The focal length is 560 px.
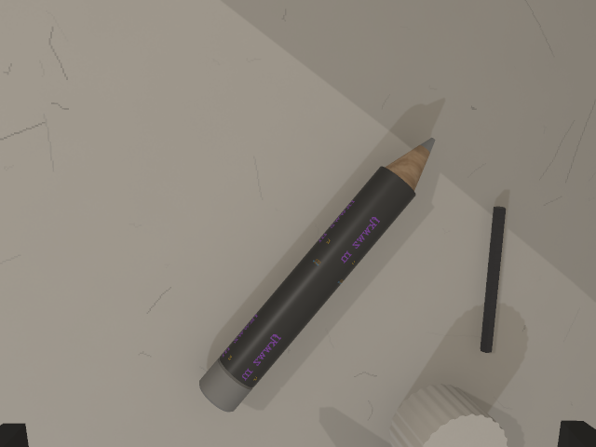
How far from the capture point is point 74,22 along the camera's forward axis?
175mm

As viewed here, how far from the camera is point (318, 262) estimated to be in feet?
0.656

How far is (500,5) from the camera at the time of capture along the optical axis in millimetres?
212

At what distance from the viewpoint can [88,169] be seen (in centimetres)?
18.6

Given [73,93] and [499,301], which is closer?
[73,93]

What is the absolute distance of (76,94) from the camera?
18.0 cm

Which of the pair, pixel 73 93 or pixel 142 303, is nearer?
pixel 73 93

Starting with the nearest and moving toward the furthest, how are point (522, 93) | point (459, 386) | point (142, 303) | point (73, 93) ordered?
point (73, 93)
point (142, 303)
point (522, 93)
point (459, 386)

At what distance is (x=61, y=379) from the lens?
199 mm

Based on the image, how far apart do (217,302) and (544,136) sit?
0.148 m

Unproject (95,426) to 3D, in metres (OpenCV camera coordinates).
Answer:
(-0.074, 0.075, 0.206)

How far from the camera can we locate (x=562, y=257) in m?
0.246

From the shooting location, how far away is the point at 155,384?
0.685ft

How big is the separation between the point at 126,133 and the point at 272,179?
2.07 inches

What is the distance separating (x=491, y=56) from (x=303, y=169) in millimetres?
86

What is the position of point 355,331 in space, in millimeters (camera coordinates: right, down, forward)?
(23, 44, 227)

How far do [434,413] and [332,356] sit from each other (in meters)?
0.047
